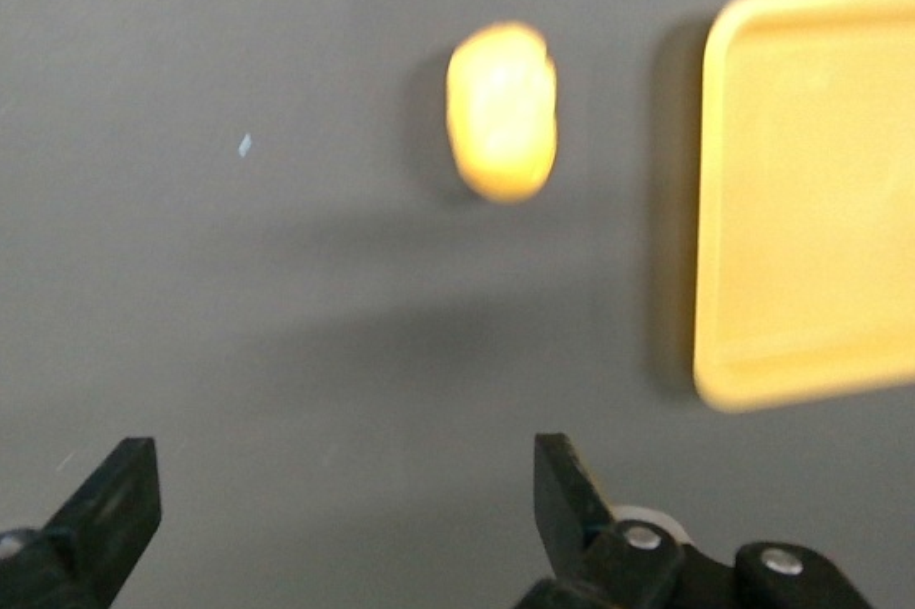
Relative to the photo, should the potato seen at [502, 112] be pushed down or up so it arrives at the tray seen at [733, 213]? Format: JSON
Answer: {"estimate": "down"}
In the wrist camera image, does the tray seen at [733, 213] need to be moved right or left to be at the potato seen at [502, 112]? Format: JSON
Answer: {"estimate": "left"}
